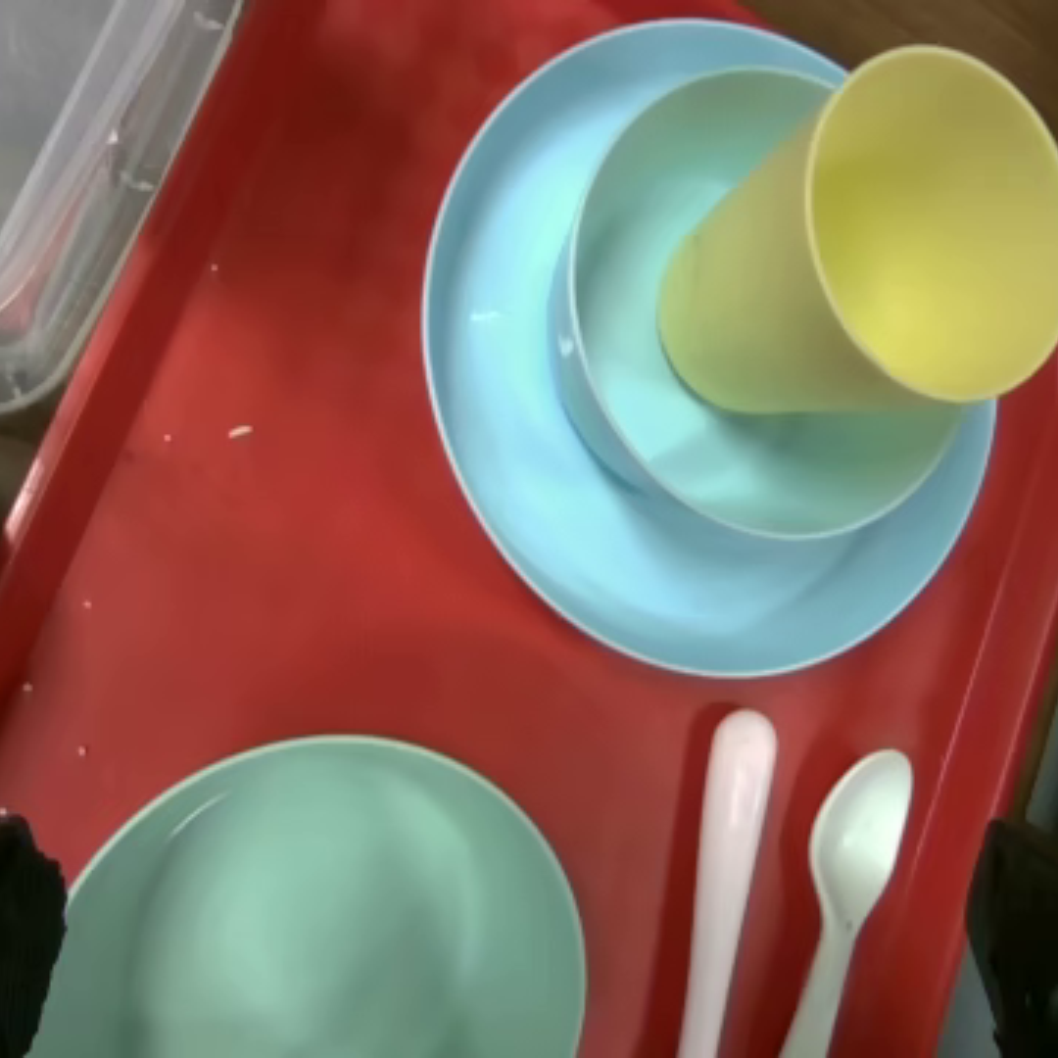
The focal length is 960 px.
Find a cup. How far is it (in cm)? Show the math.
Location: (797, 333)
Edge pixels: (769, 155), (1004, 390)
Size in the image = √((1004 − 769)² + (390 − 155)²) = 332 px
Physical size ≈ 7.3 cm
Depth = focal length × physical size ÷ size in the image = 960 × 7.3 ÷ 332 = 21.1 cm
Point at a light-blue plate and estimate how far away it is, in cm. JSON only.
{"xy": [712, 601], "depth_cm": 28.1}
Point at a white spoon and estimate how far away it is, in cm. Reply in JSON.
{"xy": [871, 797], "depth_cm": 29.4}
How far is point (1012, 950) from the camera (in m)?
0.09
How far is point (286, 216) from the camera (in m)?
0.25
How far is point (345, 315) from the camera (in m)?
0.26
